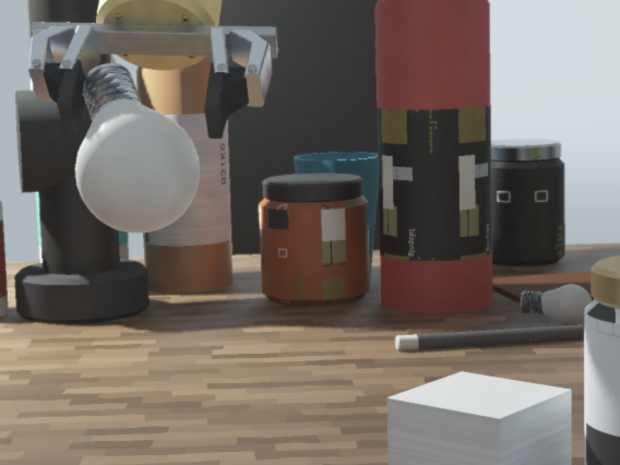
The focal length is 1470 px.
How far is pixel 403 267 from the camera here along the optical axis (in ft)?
3.701

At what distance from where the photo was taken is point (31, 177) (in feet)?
3.645

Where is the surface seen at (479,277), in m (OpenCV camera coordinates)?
(0.130, 0.035, 1.132)

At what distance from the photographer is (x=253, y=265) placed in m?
1.357

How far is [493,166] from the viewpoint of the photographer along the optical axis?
1310 millimetres

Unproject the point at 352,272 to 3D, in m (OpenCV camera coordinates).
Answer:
(0.033, 0.032, 1.161)

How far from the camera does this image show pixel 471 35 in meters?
1.101

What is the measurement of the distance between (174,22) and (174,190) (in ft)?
0.340

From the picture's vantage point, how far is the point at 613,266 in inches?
24.26

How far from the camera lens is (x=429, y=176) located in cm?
110.8

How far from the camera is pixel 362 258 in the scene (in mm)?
1171

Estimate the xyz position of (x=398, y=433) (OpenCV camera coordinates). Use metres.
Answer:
(0.039, 0.089, 0.650)

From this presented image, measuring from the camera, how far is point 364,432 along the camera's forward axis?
2.646ft
